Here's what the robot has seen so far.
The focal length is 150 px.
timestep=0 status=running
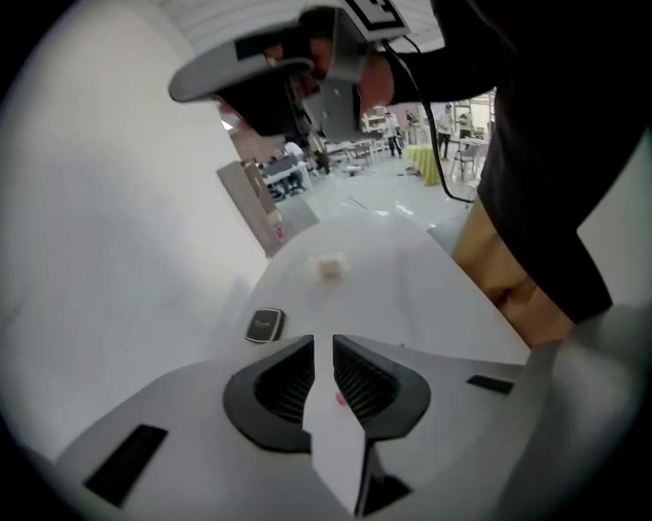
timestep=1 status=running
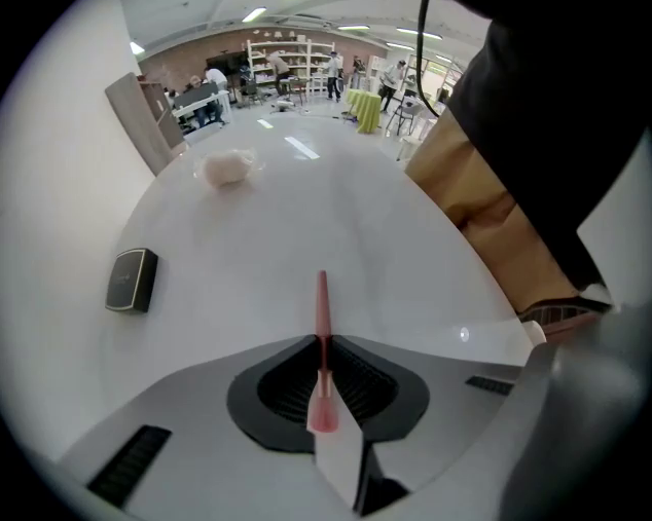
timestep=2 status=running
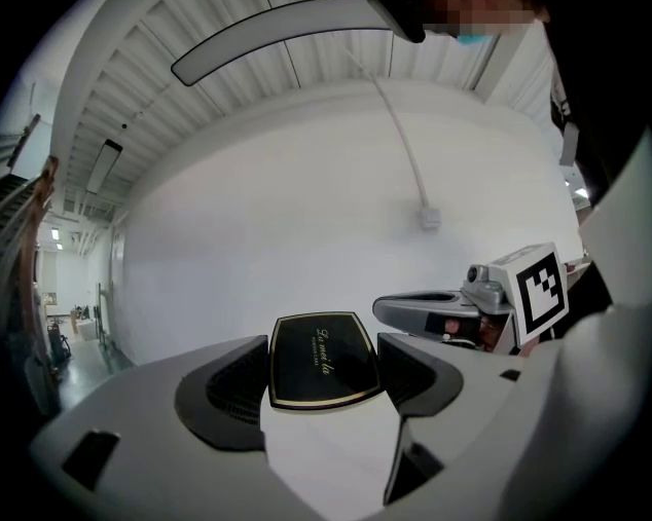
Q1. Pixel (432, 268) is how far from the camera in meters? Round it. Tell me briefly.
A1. 0.59m or so.

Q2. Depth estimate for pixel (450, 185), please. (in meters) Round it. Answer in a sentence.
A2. Its depth is about 0.60m.

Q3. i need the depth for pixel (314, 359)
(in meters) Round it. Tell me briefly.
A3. 0.09m.

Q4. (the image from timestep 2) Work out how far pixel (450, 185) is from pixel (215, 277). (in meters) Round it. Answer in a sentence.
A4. It's about 1.33m.

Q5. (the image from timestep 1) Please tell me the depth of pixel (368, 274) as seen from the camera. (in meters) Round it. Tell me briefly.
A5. 0.13m, roughly.

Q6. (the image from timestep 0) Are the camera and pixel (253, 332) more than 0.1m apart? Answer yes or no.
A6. Yes

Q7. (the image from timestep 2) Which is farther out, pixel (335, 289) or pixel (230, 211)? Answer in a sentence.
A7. It's pixel (230, 211).

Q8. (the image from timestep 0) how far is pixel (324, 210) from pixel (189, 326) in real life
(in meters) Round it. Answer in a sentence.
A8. That's roughly 2.69m.

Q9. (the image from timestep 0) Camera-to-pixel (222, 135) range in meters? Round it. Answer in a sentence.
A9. Its depth is about 0.93m.

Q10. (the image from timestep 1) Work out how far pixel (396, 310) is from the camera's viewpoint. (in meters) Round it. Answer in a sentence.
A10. It's roughly 0.11m from the lens.

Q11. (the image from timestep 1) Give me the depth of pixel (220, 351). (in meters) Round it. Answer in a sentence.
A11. I'd estimate 0.08m.

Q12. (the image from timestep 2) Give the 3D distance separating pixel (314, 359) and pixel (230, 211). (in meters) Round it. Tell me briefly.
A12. approx 0.94m

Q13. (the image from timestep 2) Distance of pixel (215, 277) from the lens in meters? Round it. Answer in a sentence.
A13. It's 0.76m away.

